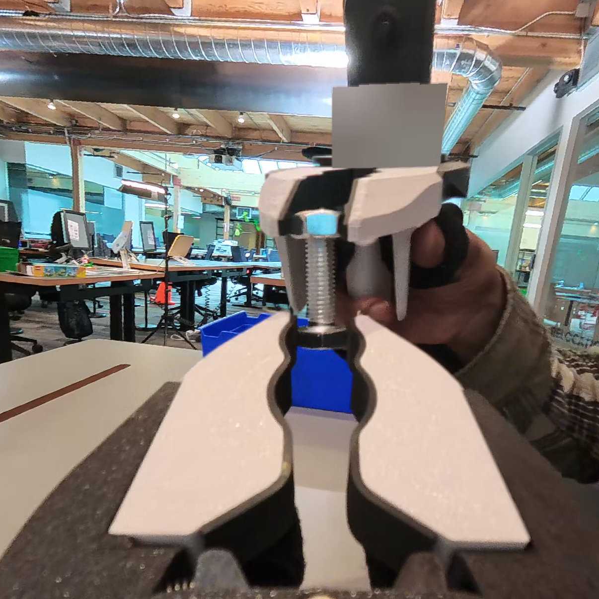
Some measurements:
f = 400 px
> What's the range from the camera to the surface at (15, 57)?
4838 mm
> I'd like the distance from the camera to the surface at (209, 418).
84 mm
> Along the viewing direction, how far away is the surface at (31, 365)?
673 mm
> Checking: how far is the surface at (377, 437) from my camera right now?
77 mm
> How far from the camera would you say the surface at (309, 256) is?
130 mm
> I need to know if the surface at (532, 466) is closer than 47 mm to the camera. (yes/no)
no
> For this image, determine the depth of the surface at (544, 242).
3896 mm
